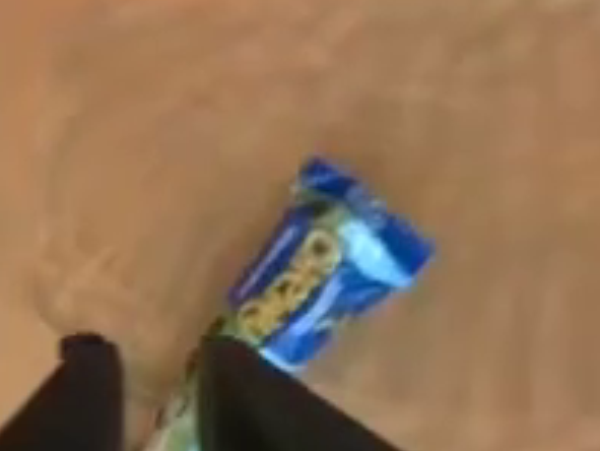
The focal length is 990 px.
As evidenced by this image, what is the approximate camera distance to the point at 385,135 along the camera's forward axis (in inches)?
10.69

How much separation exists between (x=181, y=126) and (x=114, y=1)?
0.129 feet

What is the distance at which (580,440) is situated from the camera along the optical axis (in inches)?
10.68

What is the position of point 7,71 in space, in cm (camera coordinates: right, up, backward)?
(-8.2, 4.4, -27.1)

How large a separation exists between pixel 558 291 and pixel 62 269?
0.14 meters

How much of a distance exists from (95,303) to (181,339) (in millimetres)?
28

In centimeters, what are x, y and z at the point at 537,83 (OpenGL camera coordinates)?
(5.7, 3.5, -26.5)

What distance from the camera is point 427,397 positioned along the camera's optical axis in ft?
0.91

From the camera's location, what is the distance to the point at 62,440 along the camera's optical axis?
0.249 feet

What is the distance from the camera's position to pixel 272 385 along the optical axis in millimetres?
94

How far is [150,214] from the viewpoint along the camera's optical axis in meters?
0.28

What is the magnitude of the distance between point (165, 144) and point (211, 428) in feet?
0.62

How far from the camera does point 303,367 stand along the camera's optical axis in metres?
0.28

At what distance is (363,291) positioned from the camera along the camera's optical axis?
24.9cm

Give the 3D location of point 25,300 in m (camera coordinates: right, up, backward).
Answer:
(-0.083, -0.023, -0.293)

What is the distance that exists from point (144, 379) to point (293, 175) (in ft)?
0.24

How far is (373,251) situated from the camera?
0.813 ft

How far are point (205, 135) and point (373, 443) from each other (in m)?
0.20
